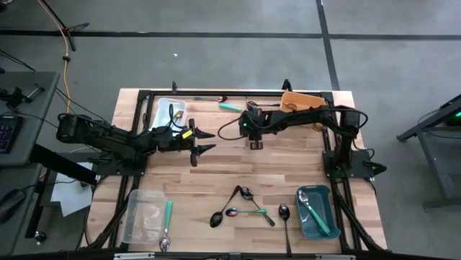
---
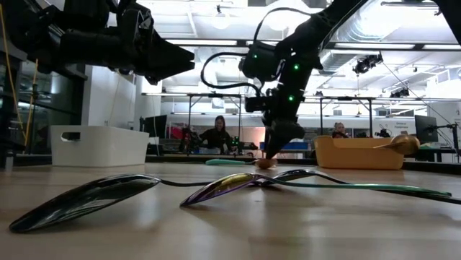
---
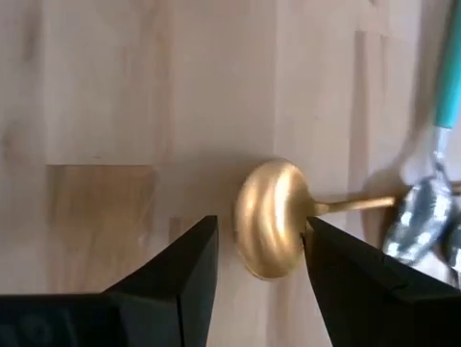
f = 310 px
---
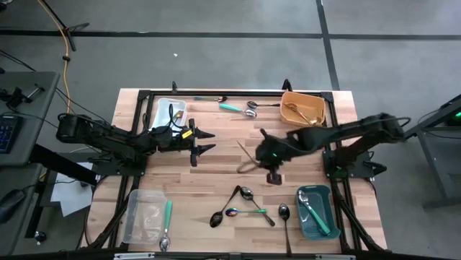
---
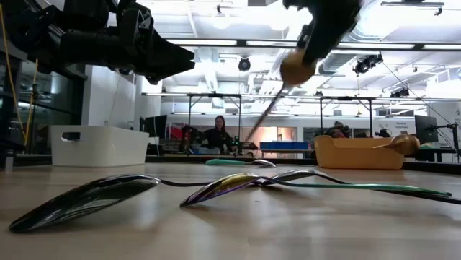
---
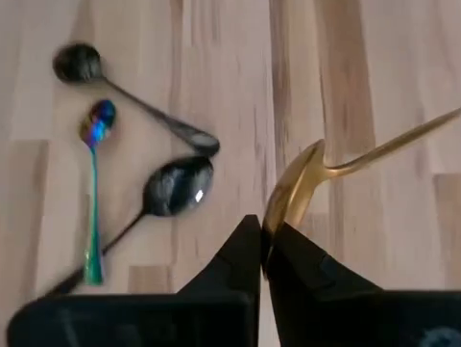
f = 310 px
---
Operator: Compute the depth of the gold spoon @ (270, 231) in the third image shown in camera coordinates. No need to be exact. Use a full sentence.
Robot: In camera coordinates, the gold spoon @ (270, 231) in the third image shown has a depth of 12 cm.
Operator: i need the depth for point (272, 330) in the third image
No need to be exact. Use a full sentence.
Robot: Seen from the camera, point (272, 330) in the third image lies at a depth of 15 cm.
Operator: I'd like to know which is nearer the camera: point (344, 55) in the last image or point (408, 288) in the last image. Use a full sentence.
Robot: Between point (344, 55) in the last image and point (408, 288) in the last image, the one more in the foreground is point (408, 288) in the last image.
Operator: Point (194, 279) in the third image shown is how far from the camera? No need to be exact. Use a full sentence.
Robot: The range from the camera to point (194, 279) in the third image shown is 7 cm.
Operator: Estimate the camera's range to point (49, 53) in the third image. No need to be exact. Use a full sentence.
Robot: Measured from the camera, point (49, 53) in the third image is 11 cm away.
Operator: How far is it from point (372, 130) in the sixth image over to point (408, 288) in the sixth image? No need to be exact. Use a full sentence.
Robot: The actual distance between point (372, 130) in the sixth image and point (408, 288) in the sixth image is close to 13 cm.
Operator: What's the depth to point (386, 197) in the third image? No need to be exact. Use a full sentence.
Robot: Point (386, 197) in the third image is at a depth of 16 cm.
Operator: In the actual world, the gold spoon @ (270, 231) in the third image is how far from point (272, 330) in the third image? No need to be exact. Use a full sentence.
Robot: As the crow flies, the gold spoon @ (270, 231) in the third image to point (272, 330) in the third image is 6 cm.
